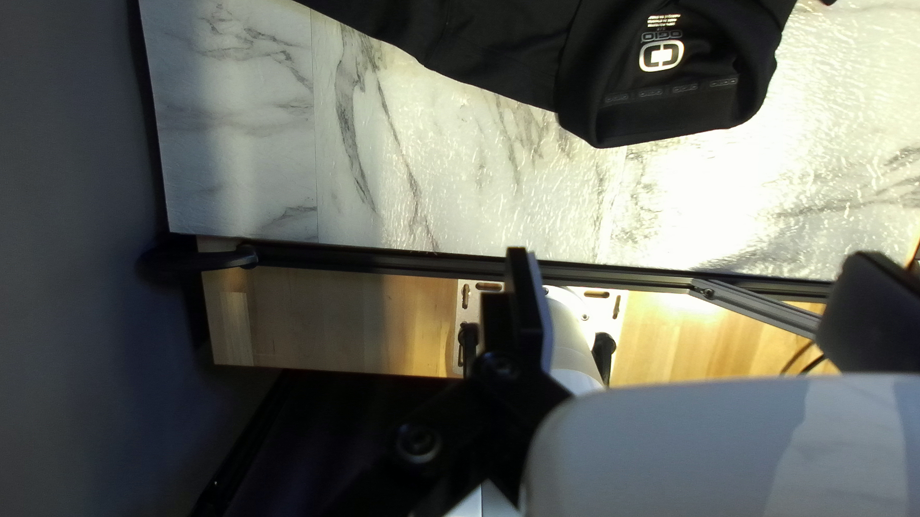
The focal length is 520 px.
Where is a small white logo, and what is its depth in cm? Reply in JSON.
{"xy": [662, 52], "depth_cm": 47.1}
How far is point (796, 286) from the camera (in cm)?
55.0
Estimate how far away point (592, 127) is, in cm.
47.1
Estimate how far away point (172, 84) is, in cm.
49.4
